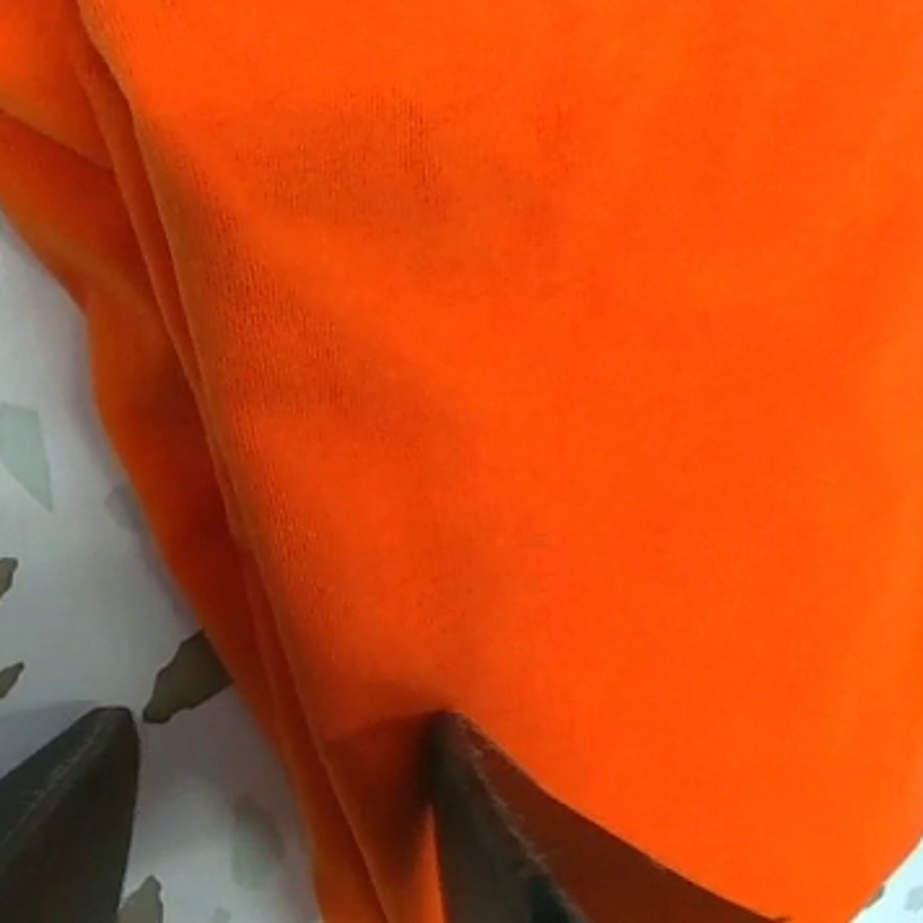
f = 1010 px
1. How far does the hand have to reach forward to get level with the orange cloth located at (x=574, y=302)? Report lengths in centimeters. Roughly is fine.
4 cm.
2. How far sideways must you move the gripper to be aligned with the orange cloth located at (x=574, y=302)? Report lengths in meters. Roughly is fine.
That's 0.04 m to the right.
